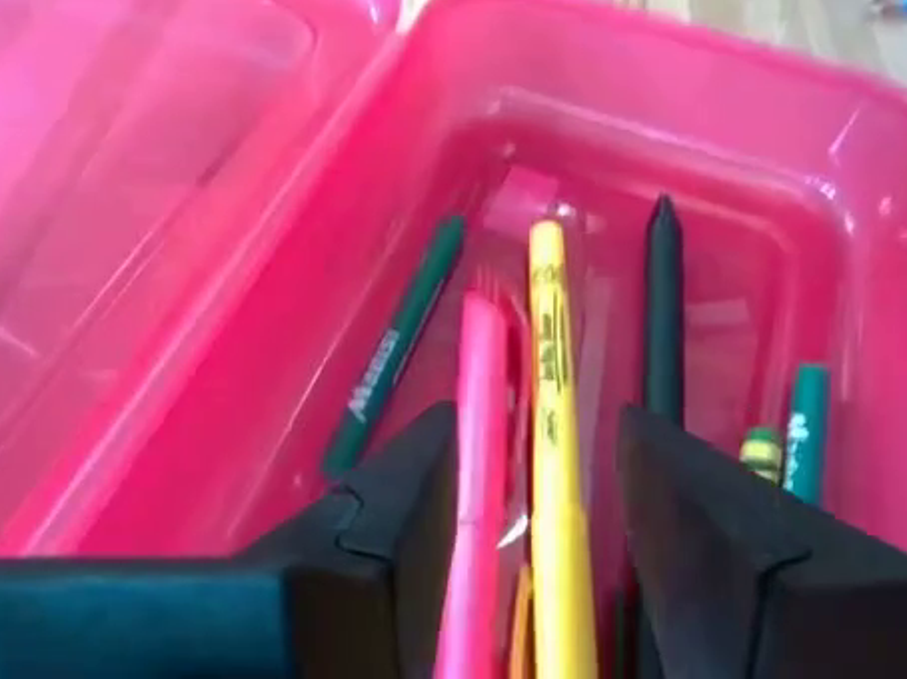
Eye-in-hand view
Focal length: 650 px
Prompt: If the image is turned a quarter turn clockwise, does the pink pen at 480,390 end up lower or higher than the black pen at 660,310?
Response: higher

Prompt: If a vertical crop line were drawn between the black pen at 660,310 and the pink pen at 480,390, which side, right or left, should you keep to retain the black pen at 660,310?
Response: right

